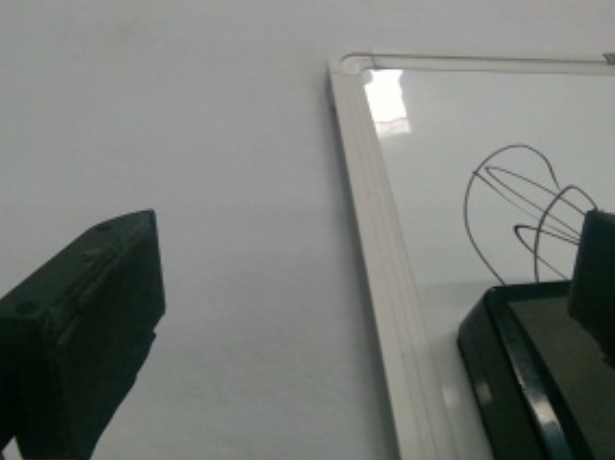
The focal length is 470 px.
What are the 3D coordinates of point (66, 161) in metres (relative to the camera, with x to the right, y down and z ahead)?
(-0.104, -0.030, 0.205)

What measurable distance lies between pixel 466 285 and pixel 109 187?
14.8cm

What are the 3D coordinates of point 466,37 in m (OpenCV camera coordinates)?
(0.100, -0.121, 0.293)

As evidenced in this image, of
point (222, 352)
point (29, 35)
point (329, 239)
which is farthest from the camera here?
point (29, 35)

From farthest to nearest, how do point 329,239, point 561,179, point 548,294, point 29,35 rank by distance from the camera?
1. point 29,35
2. point 561,179
3. point 329,239
4. point 548,294

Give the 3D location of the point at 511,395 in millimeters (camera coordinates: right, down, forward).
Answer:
(56, 45, 127)

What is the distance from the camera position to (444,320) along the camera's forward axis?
0.16 m

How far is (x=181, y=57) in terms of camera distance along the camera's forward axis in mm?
258

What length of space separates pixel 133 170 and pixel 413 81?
146 millimetres

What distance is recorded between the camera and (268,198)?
0.655 ft

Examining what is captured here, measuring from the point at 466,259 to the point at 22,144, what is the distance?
0.639 feet

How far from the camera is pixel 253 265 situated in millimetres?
179

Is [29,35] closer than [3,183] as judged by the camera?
No

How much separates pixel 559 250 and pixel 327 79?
0.477 ft

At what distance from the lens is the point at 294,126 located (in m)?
0.23

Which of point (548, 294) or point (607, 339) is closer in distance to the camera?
point (607, 339)

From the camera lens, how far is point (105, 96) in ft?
0.76

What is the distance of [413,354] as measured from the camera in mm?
149

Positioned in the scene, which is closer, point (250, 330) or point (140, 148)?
point (250, 330)

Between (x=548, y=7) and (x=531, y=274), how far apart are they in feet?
0.80

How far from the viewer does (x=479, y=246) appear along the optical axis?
0.19m

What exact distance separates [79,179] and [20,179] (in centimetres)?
2.3

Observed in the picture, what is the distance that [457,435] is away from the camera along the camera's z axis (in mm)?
139
